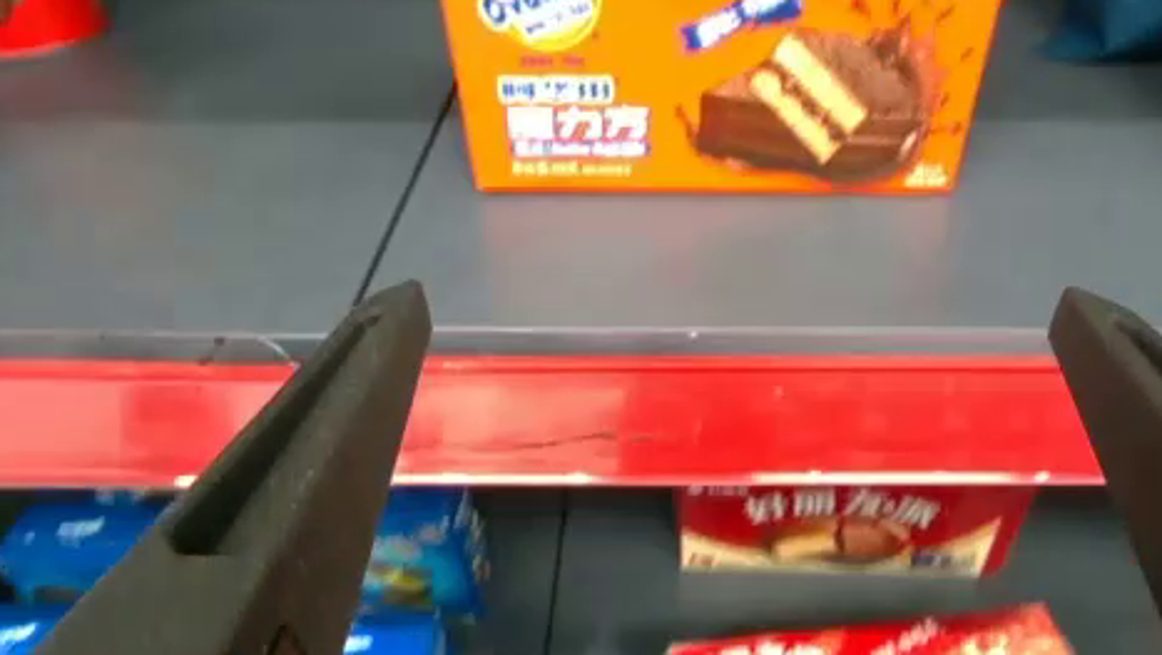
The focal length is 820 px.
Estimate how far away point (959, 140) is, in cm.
30.6
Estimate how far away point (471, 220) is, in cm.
29.5
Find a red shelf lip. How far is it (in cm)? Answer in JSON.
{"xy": [588, 419], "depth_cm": 24.8}
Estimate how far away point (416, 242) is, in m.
0.28
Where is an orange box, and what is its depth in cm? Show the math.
Position in the image: (722, 38)
Opposite edges: (449, 41), (989, 41)
Size in the image = 989 − 449 = 540 px
Physical size ≈ 18.3 cm
Depth = focal length × physical size / size in the image = 820 × 18.3 / 540 = 27.8 cm
